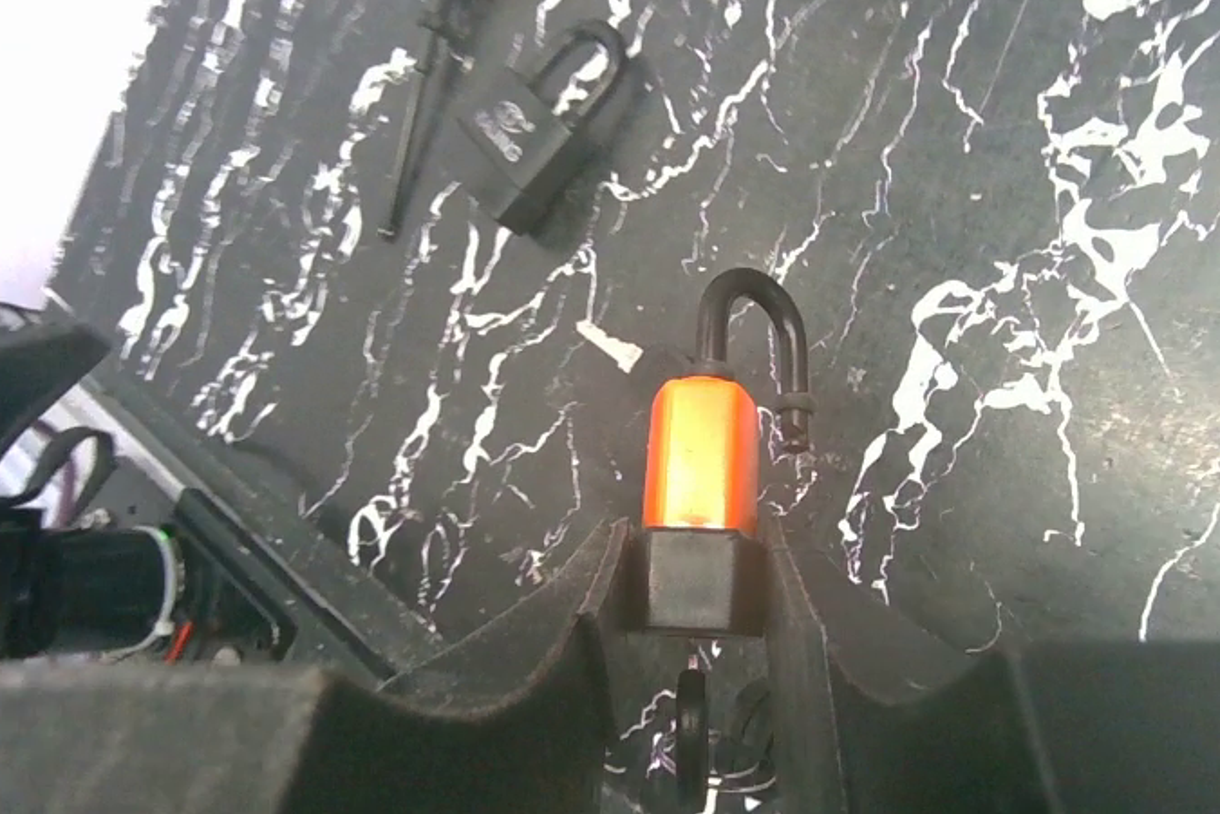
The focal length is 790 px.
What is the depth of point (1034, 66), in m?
0.250
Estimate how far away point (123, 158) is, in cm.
50.2
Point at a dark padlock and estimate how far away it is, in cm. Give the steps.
Position in the image: (532, 145)
Edge pixels: (494, 76), (591, 152)
Span in pixels = √((591 − 494)² + (152 − 76)²) = 123 px
True span ≈ 5.2 cm
Distance from the camera = focal length × true span / span in pixels = 790 × 5.2 / 123 = 33.4 cm
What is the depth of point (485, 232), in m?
0.348
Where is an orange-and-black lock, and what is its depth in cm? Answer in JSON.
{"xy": [702, 552], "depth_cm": 12.2}
